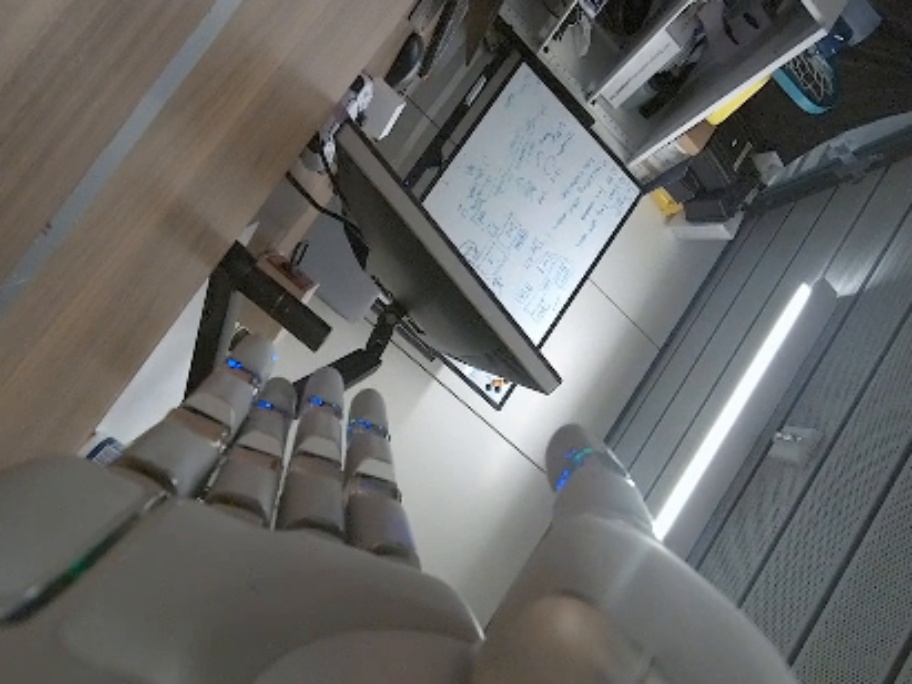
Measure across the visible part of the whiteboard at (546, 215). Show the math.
Physical size: about 74.2 cm
Edge pixels: (457, 151), (599, 254)
Size in pixels = sqrt((599 - 457)^2 + (254 - 151)^2) = 175 px
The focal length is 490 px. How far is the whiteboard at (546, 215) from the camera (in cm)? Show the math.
Distance from the camera = focal length * physical size / size in pixels = 490 * 74.2 / 175 = 207.8 cm
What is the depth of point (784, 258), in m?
2.146
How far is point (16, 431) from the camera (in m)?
0.334
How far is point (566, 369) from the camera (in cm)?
245.9
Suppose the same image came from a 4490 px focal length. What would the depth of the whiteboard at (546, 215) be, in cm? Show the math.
Distance from the camera = focal length * physical size / size in pixels = 4490 * 74.2 / 175 = 1903.8 cm
